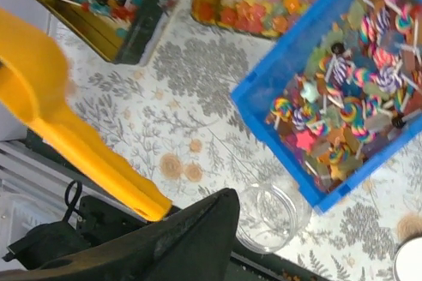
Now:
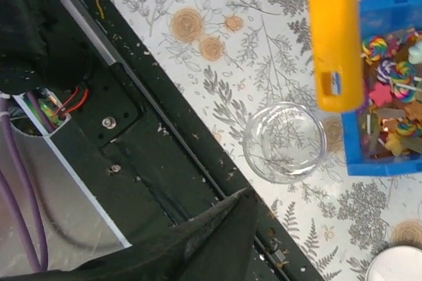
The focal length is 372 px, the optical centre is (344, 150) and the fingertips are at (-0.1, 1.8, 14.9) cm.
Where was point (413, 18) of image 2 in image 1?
[290, 67]
